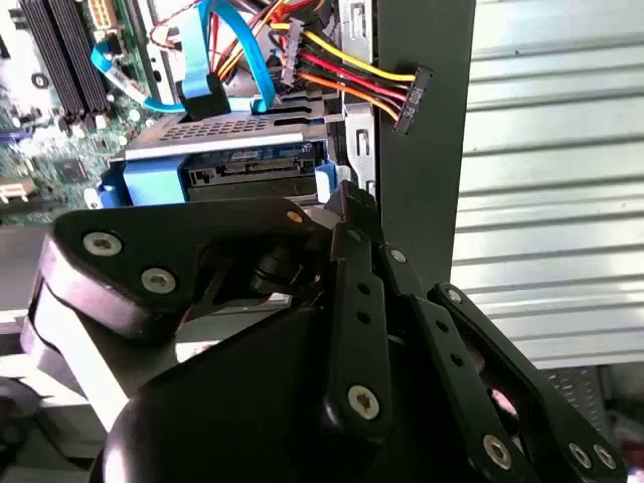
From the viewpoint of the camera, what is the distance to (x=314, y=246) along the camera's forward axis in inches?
4.65

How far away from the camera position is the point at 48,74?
29.8 cm

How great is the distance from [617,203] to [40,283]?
1.515ft

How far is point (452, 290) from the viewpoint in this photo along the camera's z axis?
0.415 feet

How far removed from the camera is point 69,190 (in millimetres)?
349

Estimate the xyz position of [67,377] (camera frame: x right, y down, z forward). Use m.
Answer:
(-0.052, 0.028, 0.081)

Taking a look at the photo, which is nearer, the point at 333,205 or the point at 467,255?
the point at 333,205

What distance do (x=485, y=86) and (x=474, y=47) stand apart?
32 mm

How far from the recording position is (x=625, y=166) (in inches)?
14.25

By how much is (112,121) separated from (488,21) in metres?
0.304

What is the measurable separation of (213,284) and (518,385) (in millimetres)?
81

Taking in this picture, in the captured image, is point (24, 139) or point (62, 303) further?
point (24, 139)

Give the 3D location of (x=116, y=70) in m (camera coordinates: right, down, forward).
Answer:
(-0.152, -0.125, 0.292)

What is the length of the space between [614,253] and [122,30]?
1.629 feet

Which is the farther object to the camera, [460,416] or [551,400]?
[551,400]

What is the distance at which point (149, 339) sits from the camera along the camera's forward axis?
7.2 centimetres

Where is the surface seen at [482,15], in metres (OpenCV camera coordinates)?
(0.122, -0.169, 0.297)

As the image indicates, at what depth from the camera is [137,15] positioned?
0.282 m

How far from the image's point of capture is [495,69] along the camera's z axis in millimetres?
317

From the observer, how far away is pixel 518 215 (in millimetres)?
388

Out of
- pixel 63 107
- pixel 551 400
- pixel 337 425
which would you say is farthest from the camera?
pixel 63 107

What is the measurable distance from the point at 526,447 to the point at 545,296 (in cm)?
40.4

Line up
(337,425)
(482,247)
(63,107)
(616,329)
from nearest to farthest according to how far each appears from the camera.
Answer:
1. (337,425)
2. (63,107)
3. (482,247)
4. (616,329)
